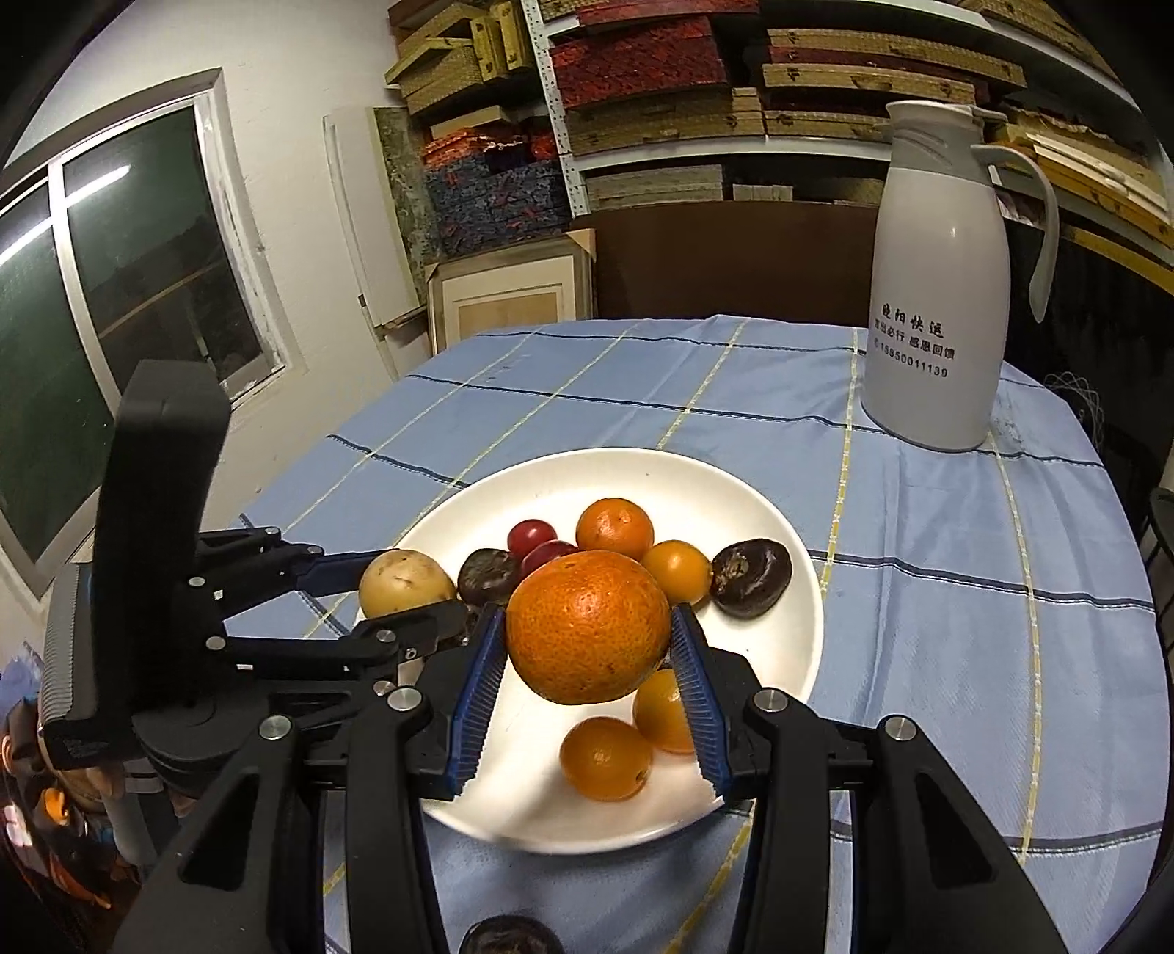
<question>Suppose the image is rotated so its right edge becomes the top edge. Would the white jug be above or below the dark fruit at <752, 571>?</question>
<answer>Above</answer>
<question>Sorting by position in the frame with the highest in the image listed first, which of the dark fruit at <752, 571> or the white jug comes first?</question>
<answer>The white jug</answer>
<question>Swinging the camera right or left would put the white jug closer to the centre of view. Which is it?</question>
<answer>Right</answer>
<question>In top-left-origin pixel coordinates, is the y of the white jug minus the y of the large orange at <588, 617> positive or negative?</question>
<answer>Negative</answer>
